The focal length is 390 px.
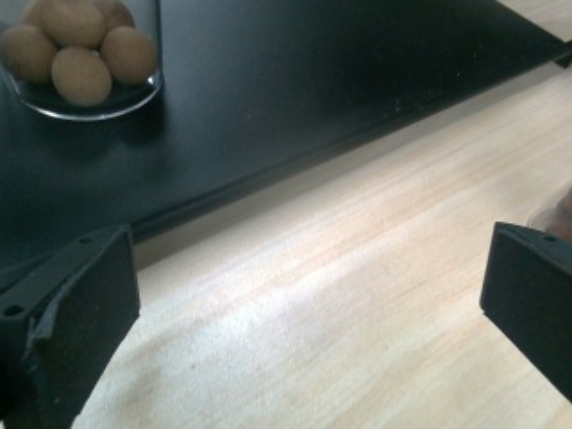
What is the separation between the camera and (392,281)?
15.3 centimetres

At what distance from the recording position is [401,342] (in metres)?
0.140

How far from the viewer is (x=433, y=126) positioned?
8.41 inches

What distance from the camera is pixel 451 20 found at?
273mm

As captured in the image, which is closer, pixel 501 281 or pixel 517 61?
pixel 501 281

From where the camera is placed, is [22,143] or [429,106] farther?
[429,106]

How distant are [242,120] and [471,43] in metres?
0.177

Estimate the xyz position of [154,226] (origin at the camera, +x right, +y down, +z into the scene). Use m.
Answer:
(-0.045, 0.004, 0.130)

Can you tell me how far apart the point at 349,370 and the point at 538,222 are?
11.8 centimetres

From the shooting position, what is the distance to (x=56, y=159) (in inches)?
5.64

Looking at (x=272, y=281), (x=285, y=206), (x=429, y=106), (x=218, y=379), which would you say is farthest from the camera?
(x=429, y=106)

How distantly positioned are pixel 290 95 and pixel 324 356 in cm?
12.3

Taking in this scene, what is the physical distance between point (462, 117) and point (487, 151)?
27 mm

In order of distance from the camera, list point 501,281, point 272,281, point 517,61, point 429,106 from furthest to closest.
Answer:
point 517,61 > point 429,106 > point 272,281 > point 501,281

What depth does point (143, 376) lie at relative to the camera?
0.382 ft

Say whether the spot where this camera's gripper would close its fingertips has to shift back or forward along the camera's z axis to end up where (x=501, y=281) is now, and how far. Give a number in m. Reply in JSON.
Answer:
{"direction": "back", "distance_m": 0.025}

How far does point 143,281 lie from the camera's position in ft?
0.436

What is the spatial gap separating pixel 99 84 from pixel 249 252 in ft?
0.281

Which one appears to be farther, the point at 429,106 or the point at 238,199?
the point at 429,106

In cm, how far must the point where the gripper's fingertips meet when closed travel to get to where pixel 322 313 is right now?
3.9

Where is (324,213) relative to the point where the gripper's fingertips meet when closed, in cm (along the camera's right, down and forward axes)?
(1.1, -0.8, 5.2)

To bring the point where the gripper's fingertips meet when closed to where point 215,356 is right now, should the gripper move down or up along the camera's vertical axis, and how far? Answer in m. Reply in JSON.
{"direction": "down", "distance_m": 0.038}

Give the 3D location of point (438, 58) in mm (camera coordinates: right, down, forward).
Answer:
(93, -96, 240)

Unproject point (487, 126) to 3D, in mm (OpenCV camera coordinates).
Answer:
(113, -50, 222)

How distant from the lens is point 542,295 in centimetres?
7.8

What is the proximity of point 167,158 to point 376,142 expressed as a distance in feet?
0.340

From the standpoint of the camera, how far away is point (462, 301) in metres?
0.155
